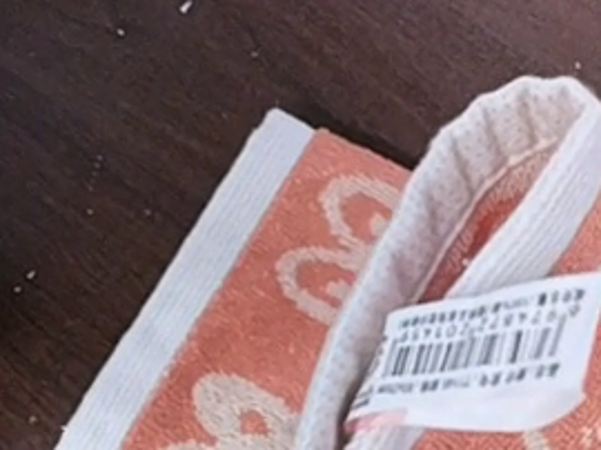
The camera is 196 mm above the table.
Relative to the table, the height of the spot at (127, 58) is 0 mm.
